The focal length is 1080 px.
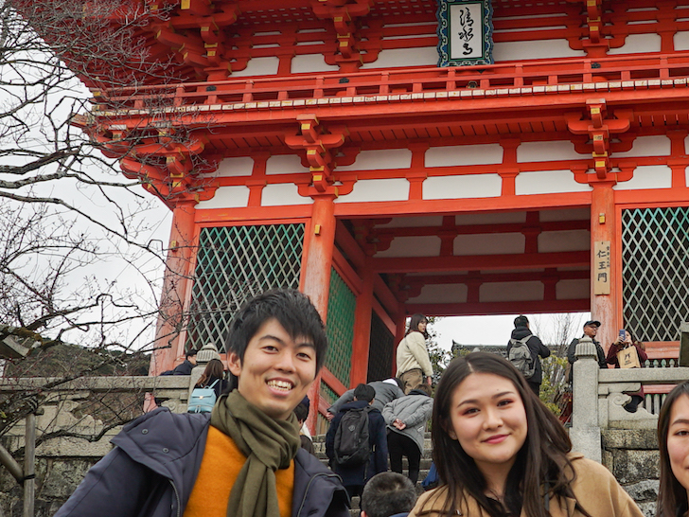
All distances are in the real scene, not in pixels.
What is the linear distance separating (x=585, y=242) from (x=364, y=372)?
397 centimetres

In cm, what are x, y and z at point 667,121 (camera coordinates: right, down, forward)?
(400, -170, 1297)

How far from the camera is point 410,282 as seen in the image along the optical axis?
58.8 ft

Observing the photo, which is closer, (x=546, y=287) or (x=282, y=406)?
(x=282, y=406)

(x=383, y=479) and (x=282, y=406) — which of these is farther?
(x=383, y=479)

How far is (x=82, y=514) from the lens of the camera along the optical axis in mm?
2250

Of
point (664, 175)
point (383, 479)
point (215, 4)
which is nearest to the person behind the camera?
point (383, 479)

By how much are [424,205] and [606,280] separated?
105 inches

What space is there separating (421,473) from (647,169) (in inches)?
255

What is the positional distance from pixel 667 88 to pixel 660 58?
82 centimetres

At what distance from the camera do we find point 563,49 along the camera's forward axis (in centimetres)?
1423

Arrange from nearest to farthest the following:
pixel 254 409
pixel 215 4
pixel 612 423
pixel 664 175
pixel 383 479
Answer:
pixel 254 409
pixel 383 479
pixel 612 423
pixel 664 175
pixel 215 4

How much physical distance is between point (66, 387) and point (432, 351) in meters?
5.02

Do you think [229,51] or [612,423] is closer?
[612,423]

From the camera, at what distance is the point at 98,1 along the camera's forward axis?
14.2m

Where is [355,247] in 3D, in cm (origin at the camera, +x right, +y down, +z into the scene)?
(20, -17, 1581)

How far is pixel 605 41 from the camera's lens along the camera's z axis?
14.0 metres

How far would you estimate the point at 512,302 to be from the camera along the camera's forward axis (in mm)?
18009

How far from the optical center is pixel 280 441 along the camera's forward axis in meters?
2.39

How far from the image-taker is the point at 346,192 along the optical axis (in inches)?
565

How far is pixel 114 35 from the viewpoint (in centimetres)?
1279

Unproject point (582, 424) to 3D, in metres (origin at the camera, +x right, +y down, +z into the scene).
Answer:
(1.99, 1.39, 8.96)

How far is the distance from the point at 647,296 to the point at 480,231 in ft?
15.1
